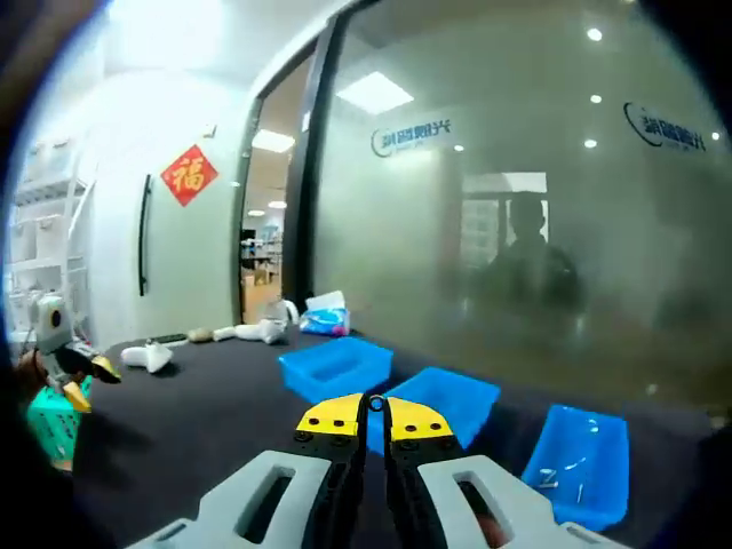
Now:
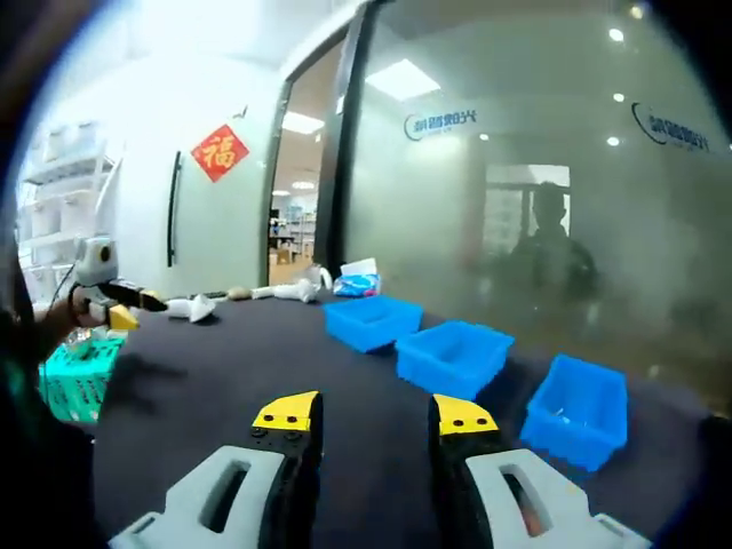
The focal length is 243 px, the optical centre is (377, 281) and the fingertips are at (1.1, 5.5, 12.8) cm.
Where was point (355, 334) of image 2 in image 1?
[314, 392]
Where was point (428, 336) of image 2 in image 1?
[404, 390]
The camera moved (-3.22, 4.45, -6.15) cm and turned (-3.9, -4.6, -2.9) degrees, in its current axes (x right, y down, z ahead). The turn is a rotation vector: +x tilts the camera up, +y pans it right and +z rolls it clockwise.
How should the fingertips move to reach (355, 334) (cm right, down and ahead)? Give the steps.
In image 1: (314, 392)
Lens distortion: too large to triangulate
Depth by eye ~ 38.8 cm
Right of the camera ~ -3.6 cm
Down from the camera ~ 8.6 cm
From the fingertips = (right, down, depth) - fingertips = (-3.6, 8.6, 38.8) - (1.1, 5.5, 12.8) = (-4.7, 3.1, 26.0) cm
Would the fingertips close on that exact spot? no
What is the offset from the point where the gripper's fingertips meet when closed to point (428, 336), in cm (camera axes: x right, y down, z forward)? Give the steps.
In image 1: (404, 390)
Lens distortion: too large to triangulate
Depth by eye ~ 35.9 cm
Right of the camera ~ 7.8 cm
Down from the camera ~ 8.4 cm
From the fingertips = (right, down, depth) - fingertips = (7.8, 8.4, 35.9) - (1.1, 5.5, 12.8) = (6.7, 2.9, 23.1) cm
Would the fingertips close on that exact spot? no
